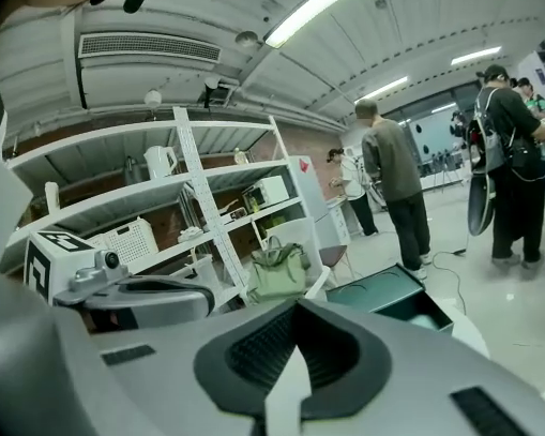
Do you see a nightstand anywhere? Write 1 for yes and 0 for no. 0
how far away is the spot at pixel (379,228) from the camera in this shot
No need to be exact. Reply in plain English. About 236 centimetres from the camera.
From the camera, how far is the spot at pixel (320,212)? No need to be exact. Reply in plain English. Around 194 centimetres.
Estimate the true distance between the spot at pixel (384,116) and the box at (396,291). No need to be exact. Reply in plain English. ~523 centimetres
